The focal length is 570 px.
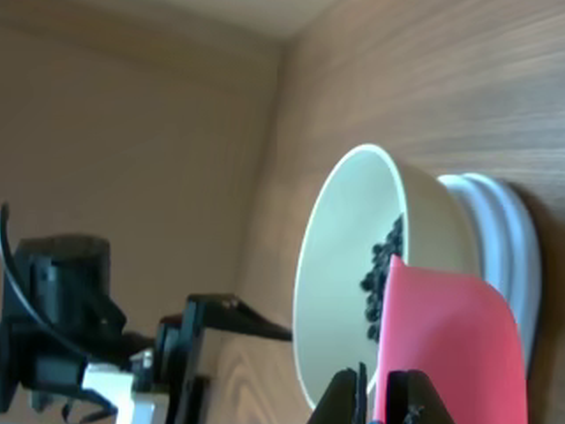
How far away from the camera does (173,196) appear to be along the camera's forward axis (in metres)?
1.084

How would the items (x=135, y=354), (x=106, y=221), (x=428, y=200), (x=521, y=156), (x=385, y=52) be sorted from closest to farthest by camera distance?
(x=428, y=200) < (x=521, y=156) < (x=135, y=354) < (x=385, y=52) < (x=106, y=221)

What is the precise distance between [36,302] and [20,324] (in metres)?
0.022

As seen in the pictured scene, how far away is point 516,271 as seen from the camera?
1.024 feet

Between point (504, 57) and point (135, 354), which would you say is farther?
point (135, 354)

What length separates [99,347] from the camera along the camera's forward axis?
46.1 centimetres

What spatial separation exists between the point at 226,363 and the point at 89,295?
658 mm

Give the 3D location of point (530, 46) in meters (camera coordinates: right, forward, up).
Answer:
(0.171, 0.368, 0.114)

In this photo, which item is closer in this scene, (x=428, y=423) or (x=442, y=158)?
(x=428, y=423)

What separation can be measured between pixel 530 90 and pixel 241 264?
79.5cm

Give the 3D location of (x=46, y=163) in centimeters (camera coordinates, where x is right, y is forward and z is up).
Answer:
(-38.5, 103.3, 8.3)

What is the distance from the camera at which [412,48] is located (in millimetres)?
553

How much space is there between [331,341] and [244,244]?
2.327ft

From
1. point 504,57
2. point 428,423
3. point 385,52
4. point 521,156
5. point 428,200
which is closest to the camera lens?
point 428,423

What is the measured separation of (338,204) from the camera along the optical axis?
1.383 feet

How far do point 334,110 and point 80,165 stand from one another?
1.653 feet

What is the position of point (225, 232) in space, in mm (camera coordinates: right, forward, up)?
(-101, 1108, -37)

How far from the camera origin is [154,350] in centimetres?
45.0

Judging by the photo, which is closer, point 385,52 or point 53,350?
point 53,350

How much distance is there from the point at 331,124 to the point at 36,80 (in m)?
0.549

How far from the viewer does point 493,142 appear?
1.288 ft

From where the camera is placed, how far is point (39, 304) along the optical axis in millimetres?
456

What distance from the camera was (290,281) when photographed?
2.599 ft
